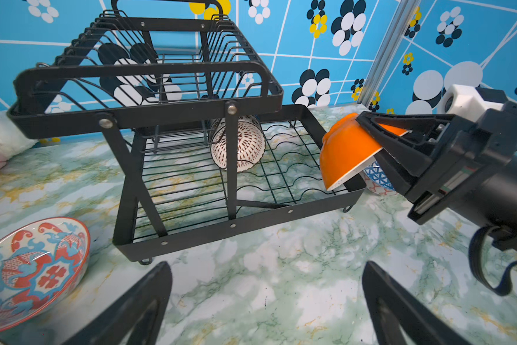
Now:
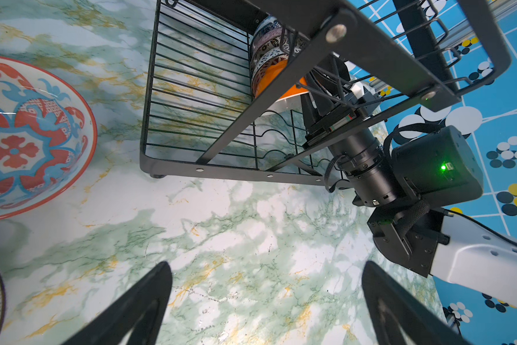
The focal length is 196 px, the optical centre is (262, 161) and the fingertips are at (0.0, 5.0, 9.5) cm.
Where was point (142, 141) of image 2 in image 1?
[127, 238]
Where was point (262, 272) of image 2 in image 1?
[260, 331]
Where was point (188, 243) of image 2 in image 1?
[175, 316]
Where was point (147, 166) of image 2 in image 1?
[128, 255]
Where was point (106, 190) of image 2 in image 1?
[109, 286]
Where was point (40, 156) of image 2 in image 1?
[66, 274]
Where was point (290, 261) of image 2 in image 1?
[294, 311]
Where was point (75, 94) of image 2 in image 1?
[80, 223]
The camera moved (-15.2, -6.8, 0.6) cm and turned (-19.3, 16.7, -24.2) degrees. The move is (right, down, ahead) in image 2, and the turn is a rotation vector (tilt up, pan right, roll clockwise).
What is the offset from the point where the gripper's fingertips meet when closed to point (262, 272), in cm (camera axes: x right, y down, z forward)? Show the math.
Match in image 1: (260, 331)
Lens distortion: small
Without the rotation = (260, 331) rotated by (19.3, -16.7, 24.2) degrees = (158, 225)
Disparity in x = 158 − 262 = -104 px
Pixels from centre = 158 − 262 = -104 px
Depth = (focal length × move right − pixels from centre × move ahead) / disparity = (196 × (-15.2) − (-104) × 0.6) / (-104) = (-2979.2 − (-62.4)) / (-104) = -2916.8 / (-104) = 28.0 cm
Right of the camera ≈ -0.1 cm
Down from the camera ≈ 14.8 cm
From the fingertips = (right, down, depth) − fingertips = (-0.1, 14.8, 28.0) − (0.0, 5.0, 9.5) = (-0.1, 9.8, 18.5) cm
If I closed now, would that point be between the fingertips? no
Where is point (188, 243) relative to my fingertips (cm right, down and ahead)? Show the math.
Match in image 1: (175, 316)
Lens distortion: small
Without the rotation = (175, 316) rotated by (19.3, -16.7, 24.2) degrees = (68, 191)
Disparity in x = 68 − 188 = -120 px
Pixels from centre = 68 − 262 = -194 px
Depth = (focal length × move right − pixels from centre × move ahead) / disparity = (196 × (-15.2) − (-194) × 0.6) / (-120) = (-2979.2 − (-116.4)) / (-120) = -2862.8 / (-120) = 23.9 cm
Right of the camera ≈ -9.1 cm
Down from the camera ≈ 9.3 cm
From the fingertips = (right, down, depth) − fingertips = (-9.1, 9.3, 23.9) − (0.0, 5.0, 9.5) = (-9.1, 4.3, 14.4) cm
If I closed now, would that point be between the fingertips? no
